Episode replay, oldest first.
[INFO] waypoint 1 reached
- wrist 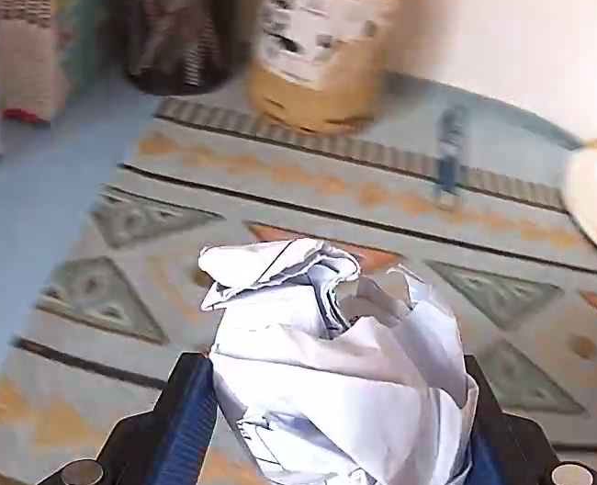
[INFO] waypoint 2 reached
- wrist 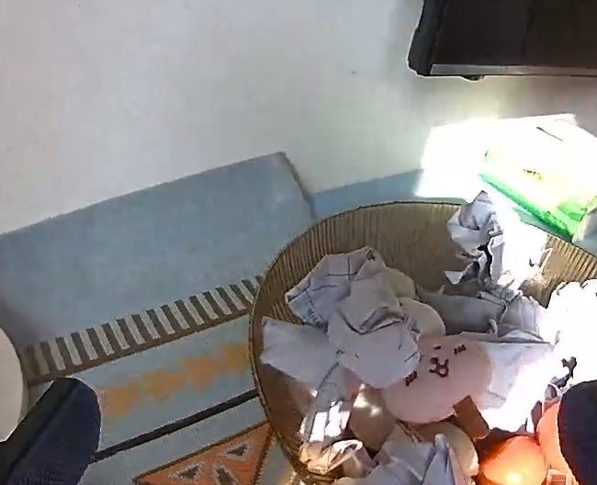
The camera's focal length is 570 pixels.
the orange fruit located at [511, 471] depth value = 0.263 m
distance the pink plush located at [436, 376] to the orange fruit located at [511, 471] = 0.074 m
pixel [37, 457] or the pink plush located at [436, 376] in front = pixel [37, 457]
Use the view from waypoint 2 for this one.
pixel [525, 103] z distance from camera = 0.654 m
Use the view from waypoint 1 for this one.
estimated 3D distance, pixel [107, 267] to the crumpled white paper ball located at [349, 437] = 0.203 m
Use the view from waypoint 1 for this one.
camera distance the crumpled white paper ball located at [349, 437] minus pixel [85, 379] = -0.130 m
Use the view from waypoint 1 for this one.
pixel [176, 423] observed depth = 0.089 m
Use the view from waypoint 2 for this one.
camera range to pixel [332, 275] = 0.255 m
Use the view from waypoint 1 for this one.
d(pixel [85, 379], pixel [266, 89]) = 0.244 m
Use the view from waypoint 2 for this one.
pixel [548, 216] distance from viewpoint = 0.545 m
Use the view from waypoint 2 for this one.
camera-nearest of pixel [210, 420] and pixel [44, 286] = pixel [210, 420]
